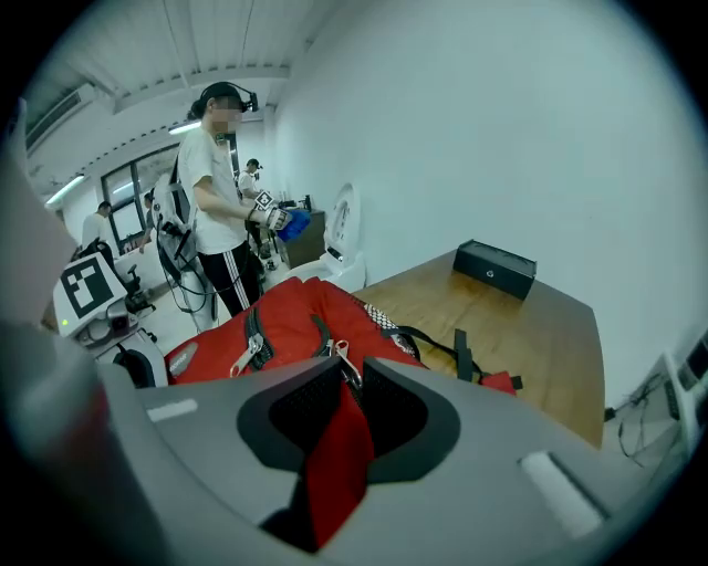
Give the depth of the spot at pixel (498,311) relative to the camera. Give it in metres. 0.316 metres
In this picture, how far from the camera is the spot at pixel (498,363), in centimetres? 21.3 centimetres
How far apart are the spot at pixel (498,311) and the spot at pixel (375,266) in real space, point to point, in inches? 33.8 inches
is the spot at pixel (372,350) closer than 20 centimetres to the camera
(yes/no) Yes
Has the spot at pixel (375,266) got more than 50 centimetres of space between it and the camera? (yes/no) Yes
